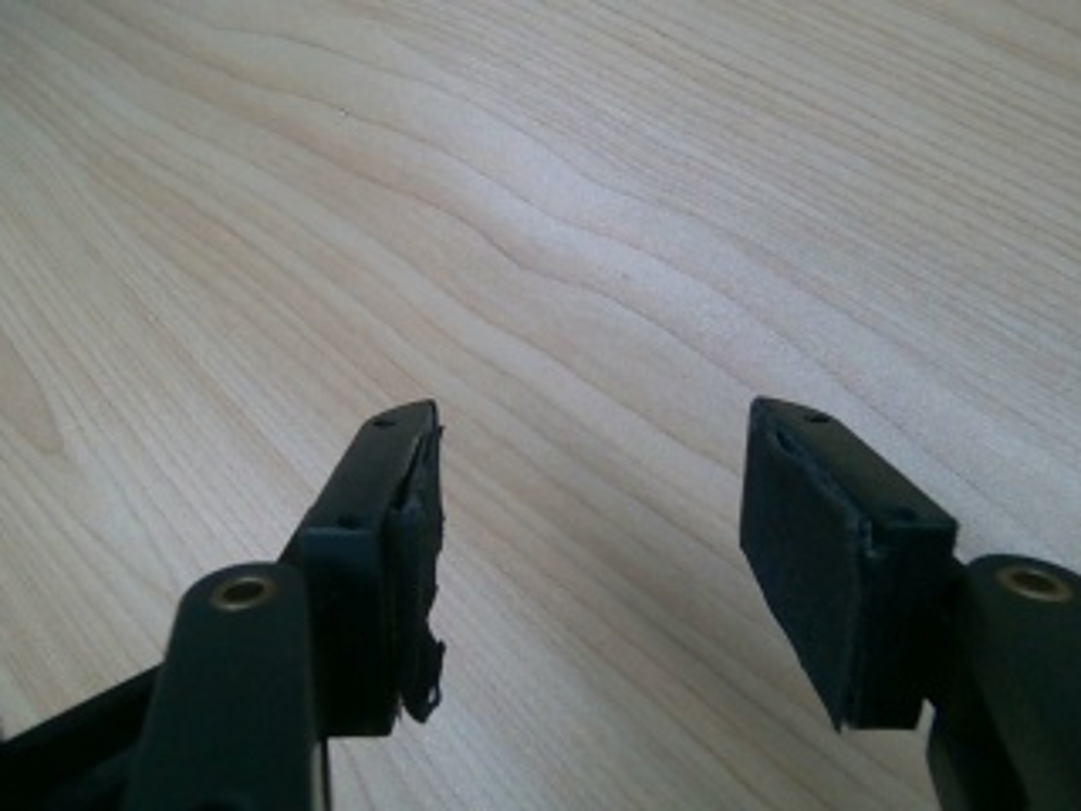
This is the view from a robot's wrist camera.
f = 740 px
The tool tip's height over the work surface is 4.1 centimeters.
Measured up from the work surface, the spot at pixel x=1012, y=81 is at 0.0 centimeters.
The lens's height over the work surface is 14.9 centimeters.
